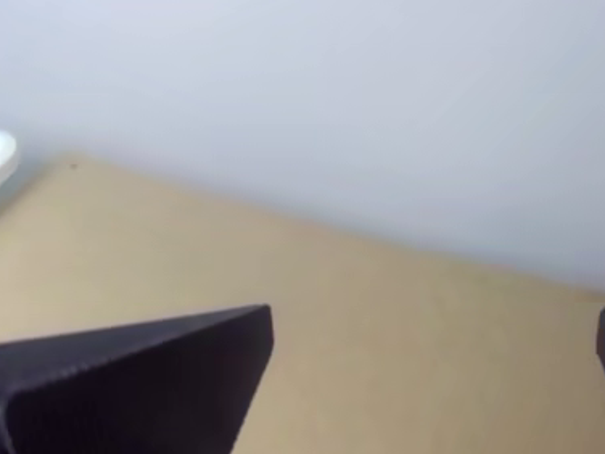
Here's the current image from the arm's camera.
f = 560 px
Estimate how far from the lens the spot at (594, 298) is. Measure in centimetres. Around 55 cm.
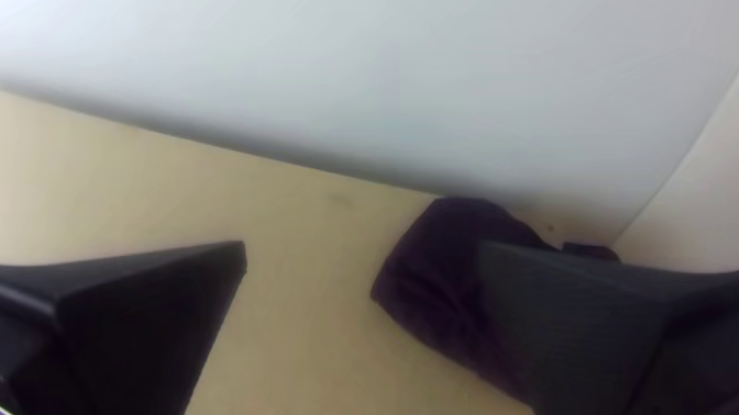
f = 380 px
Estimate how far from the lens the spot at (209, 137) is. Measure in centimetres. Around 60 cm.
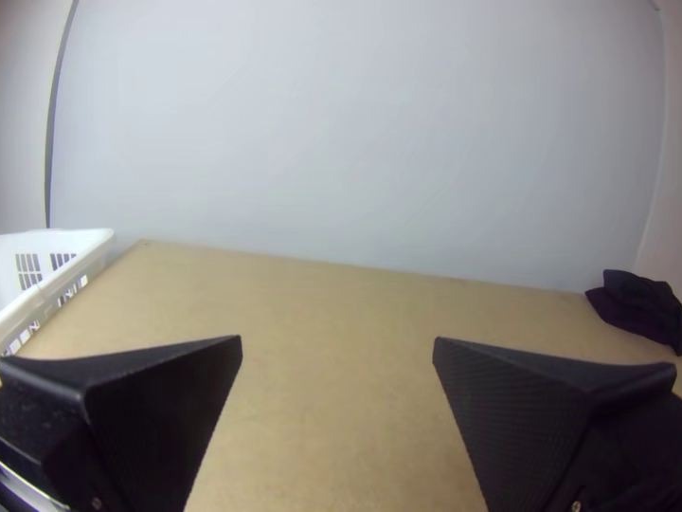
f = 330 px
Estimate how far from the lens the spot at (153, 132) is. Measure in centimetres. Around 57 cm.
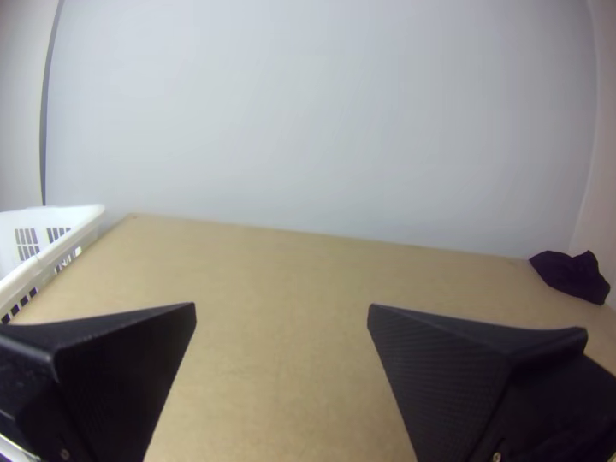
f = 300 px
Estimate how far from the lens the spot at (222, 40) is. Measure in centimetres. Around 53 cm.
